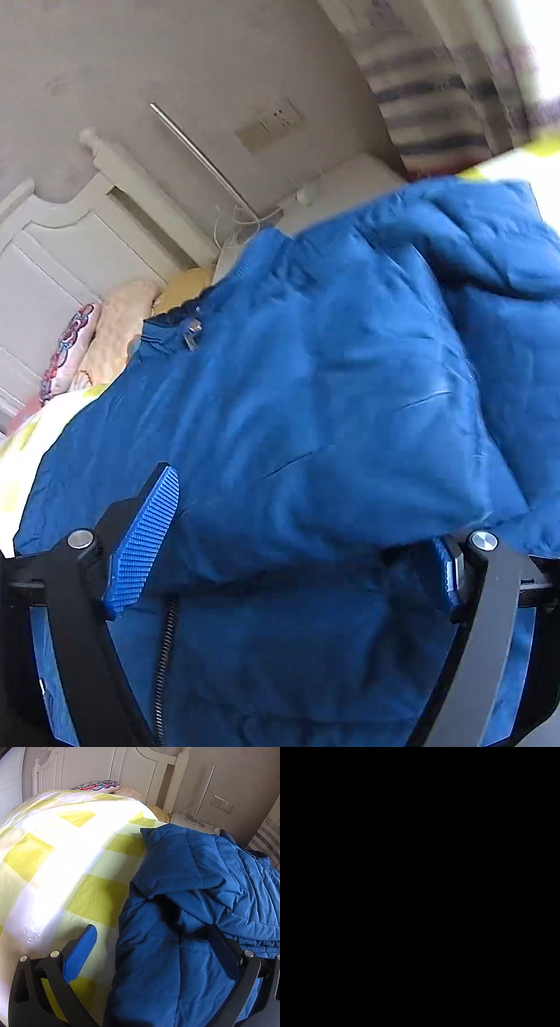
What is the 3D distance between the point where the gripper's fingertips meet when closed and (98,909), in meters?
0.056

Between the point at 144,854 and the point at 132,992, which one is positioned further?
the point at 144,854

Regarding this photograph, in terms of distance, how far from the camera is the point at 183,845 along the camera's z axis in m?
0.141

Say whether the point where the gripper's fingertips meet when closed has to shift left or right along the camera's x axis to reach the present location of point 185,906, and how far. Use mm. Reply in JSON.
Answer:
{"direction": "right", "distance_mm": 24}

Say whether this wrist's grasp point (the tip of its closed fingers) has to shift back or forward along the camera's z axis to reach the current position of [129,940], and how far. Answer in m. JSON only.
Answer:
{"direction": "back", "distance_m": 0.032}

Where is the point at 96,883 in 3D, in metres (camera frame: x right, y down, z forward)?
(-0.052, -0.005, 0.152)

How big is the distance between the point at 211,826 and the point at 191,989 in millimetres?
1003

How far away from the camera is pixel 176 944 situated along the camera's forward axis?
3.79 inches

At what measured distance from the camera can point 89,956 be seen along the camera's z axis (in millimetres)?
100

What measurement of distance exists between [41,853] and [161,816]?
0.776 metres

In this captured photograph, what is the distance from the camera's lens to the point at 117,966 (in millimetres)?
91

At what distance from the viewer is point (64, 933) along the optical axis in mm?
108

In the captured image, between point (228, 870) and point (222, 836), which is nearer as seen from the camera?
point (228, 870)

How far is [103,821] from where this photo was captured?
8.17 inches

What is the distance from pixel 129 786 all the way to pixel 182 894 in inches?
39.08

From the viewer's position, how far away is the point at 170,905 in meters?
0.113

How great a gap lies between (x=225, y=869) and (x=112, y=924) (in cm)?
12.5

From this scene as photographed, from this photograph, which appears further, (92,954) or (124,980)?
(92,954)

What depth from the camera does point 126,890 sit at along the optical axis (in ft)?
0.499

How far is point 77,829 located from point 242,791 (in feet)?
3.576

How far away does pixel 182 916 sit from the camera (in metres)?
0.100

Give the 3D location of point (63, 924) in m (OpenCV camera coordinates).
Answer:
(-0.077, 0.037, 0.113)

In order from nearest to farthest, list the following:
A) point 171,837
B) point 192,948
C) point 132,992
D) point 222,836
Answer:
point 132,992 → point 192,948 → point 171,837 → point 222,836

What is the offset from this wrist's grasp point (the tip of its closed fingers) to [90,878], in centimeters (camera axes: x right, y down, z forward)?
(-7.2, -4.7, 2.6)

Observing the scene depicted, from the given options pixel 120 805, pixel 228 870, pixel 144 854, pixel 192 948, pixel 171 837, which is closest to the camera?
pixel 192 948

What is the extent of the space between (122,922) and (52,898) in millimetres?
81

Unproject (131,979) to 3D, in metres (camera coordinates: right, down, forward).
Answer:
(-0.007, 0.065, 0.078)
